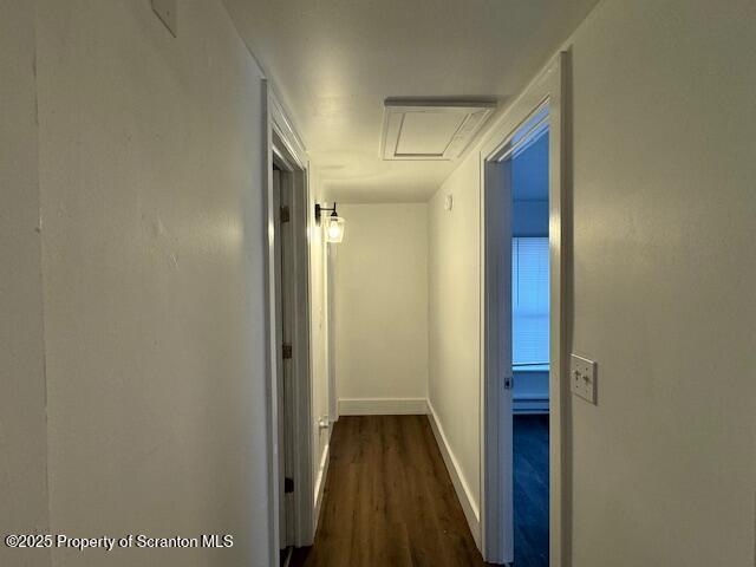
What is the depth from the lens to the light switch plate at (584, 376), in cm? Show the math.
Edges: (571, 354), (595, 405)
True span parallel to the image plane ≈ 15.7 cm
Span in the image = √((595 - 571)² + (405 - 354)²) = 56 px
Focal length ≈ 400 px
Distance = focal length × true span / span in the image = 400 × 15.7 / 56 = 112.1 cm
